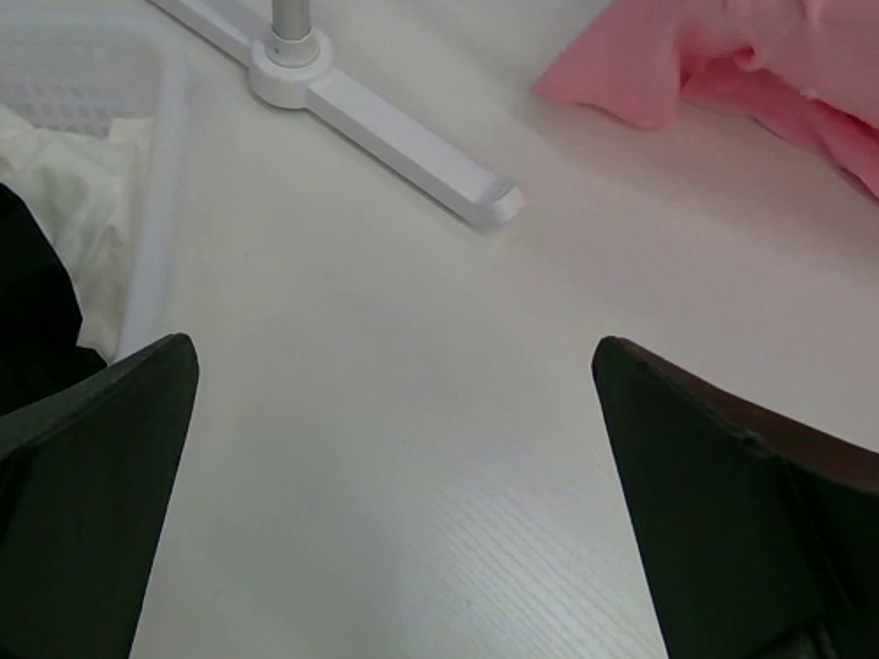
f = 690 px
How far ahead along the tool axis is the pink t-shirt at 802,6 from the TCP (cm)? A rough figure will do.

25 cm.

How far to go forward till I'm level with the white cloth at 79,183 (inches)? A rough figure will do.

7 in.

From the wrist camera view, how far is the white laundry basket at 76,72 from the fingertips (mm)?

320 mm.

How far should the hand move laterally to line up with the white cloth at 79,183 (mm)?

Left by 163 mm.

